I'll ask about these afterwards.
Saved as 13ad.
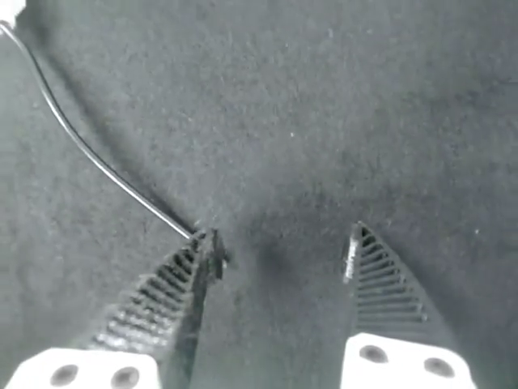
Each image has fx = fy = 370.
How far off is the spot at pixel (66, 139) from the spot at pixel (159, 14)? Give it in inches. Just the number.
2.5

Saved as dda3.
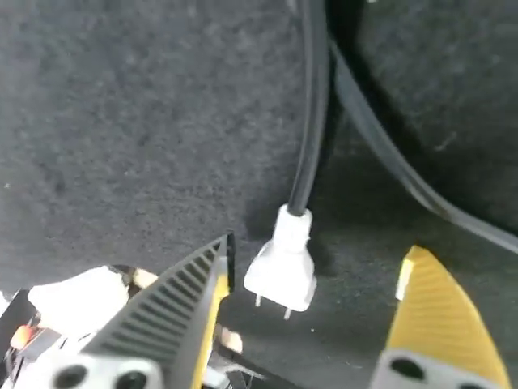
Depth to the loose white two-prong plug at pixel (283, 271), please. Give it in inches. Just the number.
4.8

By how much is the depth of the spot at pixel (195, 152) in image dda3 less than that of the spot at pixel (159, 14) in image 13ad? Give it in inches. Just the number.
1.6

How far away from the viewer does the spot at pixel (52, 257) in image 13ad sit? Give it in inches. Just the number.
5.9

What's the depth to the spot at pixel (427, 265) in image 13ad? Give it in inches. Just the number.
5.3

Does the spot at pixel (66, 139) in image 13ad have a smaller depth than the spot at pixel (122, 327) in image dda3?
no

